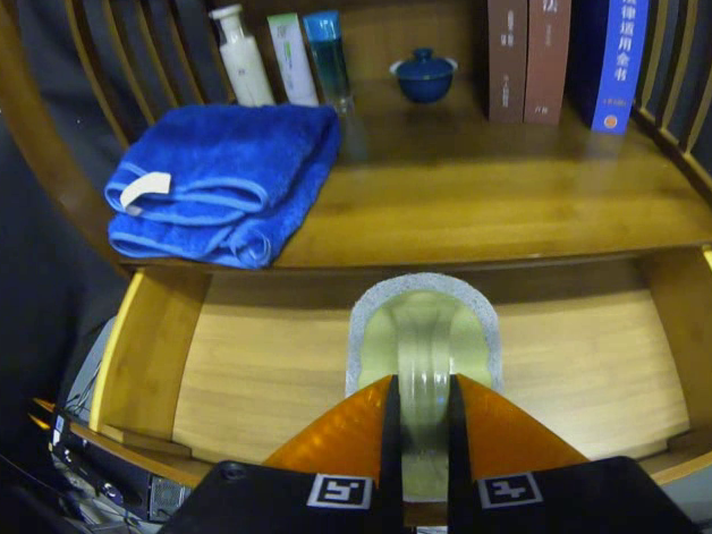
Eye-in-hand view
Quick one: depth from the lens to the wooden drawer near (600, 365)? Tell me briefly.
0.262 metres or so.
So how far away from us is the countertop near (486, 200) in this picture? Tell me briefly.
0.263 metres, roughly.
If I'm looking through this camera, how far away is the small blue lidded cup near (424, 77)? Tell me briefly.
Roughly 0.336 metres from the viewpoint.
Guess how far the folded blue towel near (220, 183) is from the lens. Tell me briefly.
Estimated at 0.250 metres.
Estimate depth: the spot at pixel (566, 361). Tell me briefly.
0.275 metres from the camera.
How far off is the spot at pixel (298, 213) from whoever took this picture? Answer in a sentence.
It's about 0.279 metres away.
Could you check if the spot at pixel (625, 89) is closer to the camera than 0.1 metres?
no
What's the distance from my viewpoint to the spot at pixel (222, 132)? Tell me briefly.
About 0.293 metres.
